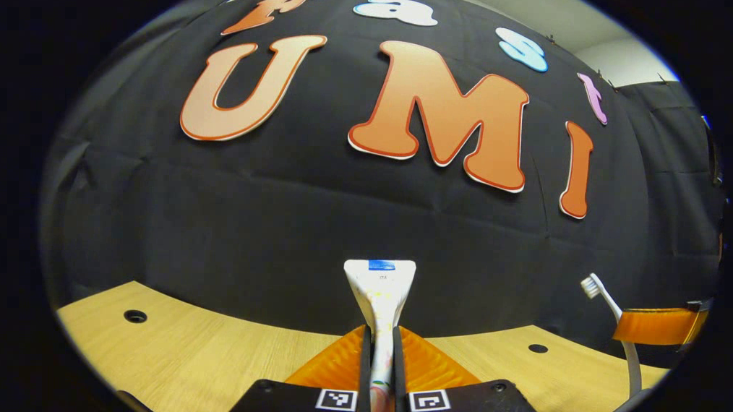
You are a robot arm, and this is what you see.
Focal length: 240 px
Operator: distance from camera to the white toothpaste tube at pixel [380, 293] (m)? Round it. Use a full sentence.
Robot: The image puts the white toothpaste tube at pixel [380, 293] at a depth of 0.14 m.
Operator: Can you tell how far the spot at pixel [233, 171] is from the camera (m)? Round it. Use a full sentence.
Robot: The spot at pixel [233, 171] lies at roughly 0.37 m from the camera.
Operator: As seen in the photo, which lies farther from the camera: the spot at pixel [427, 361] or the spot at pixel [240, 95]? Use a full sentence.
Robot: Out of the spot at pixel [427, 361] and the spot at pixel [240, 95], the one further from the camera is the spot at pixel [240, 95].
